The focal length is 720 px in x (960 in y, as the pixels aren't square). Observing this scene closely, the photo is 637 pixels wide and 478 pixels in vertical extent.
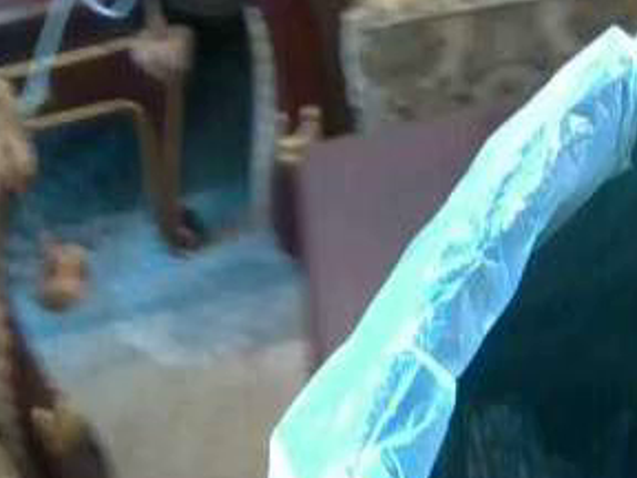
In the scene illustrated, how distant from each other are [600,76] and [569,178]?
29 mm

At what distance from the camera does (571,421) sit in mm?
289

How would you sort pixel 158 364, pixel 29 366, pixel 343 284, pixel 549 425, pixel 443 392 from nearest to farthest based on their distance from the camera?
pixel 443 392, pixel 549 425, pixel 343 284, pixel 29 366, pixel 158 364

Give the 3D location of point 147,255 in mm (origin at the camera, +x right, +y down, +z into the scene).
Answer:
(-372, 28, 1570)

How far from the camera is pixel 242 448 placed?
1238mm

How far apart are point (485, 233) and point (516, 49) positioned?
1.099 m

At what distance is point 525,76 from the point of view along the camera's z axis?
122.5 centimetres

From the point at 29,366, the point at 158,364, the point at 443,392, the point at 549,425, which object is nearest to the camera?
the point at 443,392

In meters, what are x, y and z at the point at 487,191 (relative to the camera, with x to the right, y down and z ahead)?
(0.043, -0.009, 0.182)

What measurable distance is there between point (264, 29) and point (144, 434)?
1.903 feet

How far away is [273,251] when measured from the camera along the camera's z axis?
4.939 ft

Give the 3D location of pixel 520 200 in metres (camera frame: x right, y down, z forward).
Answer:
(0.050, -0.007, 0.178)

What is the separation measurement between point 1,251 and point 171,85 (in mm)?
564

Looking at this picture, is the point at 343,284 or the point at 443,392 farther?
the point at 343,284

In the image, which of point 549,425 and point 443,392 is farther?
point 549,425

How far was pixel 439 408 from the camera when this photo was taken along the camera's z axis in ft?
0.539

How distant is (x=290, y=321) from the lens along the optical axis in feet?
4.525

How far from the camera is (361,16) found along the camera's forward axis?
121.6cm

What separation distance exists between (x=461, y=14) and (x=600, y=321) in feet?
3.158

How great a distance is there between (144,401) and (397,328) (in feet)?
4.068

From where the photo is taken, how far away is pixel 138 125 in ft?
4.512

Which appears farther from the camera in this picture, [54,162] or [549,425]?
[54,162]

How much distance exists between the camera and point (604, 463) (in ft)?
0.970
